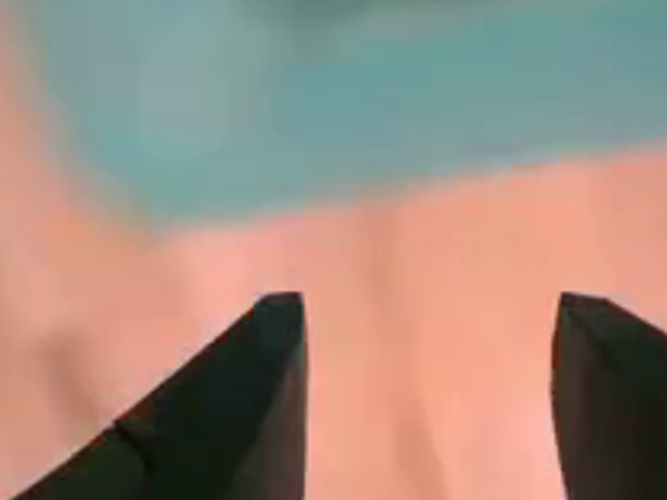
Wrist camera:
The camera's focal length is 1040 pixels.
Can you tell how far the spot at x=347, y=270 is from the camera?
Looks like 22.3 centimetres.
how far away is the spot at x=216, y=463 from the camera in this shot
I'd estimate 7.1 centimetres.
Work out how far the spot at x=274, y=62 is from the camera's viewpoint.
It's about 20.5 centimetres away.
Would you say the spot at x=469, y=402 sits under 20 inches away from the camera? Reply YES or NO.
YES.
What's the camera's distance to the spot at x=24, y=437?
The depth is 26.0 centimetres.
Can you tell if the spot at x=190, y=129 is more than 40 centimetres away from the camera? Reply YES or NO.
NO.
